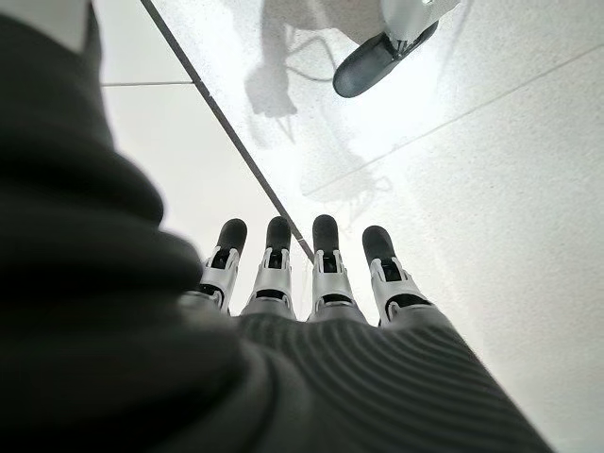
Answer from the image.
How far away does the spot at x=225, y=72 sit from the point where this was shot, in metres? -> Estimated at 0.548 m.
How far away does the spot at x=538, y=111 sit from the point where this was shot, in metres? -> Estimated at 0.485 m.
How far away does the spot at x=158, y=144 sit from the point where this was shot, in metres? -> Estimated at 0.367 m.
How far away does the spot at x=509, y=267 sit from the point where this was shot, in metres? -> Estimated at 0.625 m.
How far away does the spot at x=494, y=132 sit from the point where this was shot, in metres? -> Estimated at 0.513 m.
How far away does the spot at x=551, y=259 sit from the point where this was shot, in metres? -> Estimated at 0.600 m.
